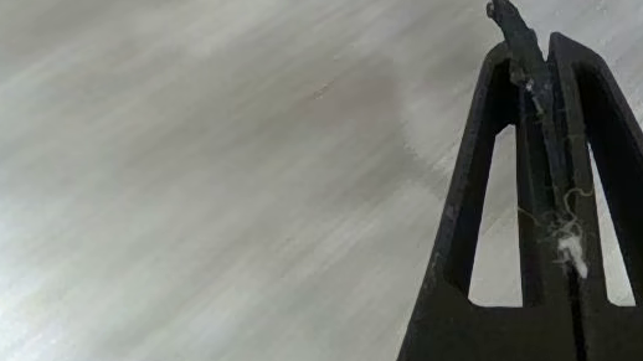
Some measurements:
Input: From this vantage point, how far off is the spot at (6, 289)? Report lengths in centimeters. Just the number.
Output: 27.0
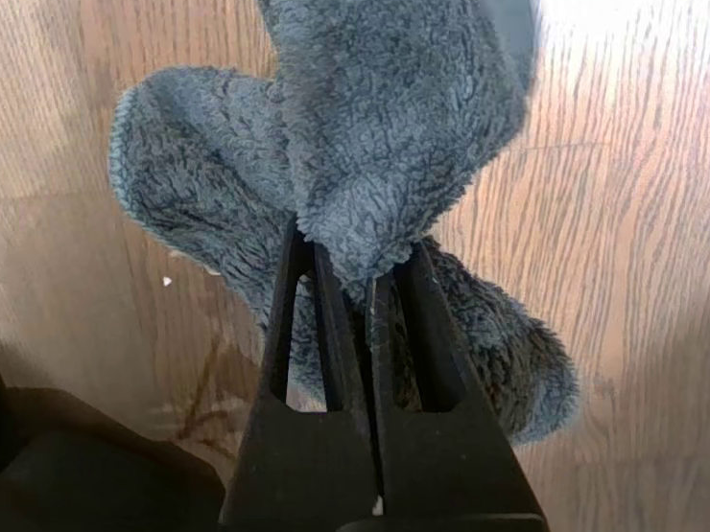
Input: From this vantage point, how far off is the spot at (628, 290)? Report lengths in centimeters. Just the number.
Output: 52.6
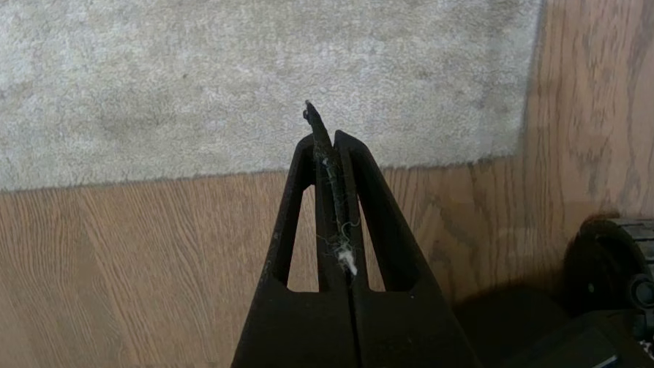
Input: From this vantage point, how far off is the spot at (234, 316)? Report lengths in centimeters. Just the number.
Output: 60.1
